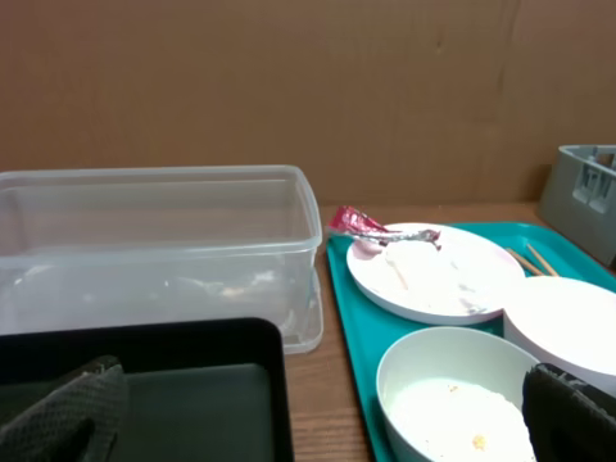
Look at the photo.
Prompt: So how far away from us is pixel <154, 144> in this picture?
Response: 583 mm

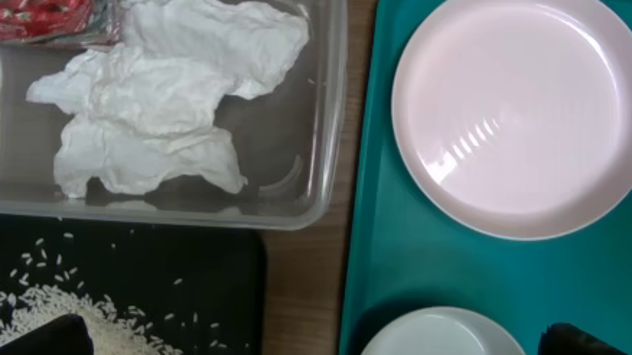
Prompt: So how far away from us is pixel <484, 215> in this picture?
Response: 342 mm

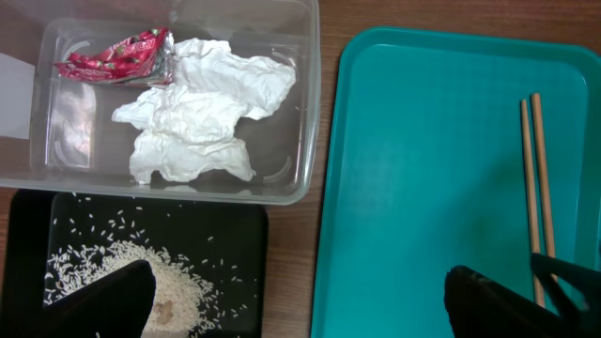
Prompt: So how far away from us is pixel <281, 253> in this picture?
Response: 349 mm

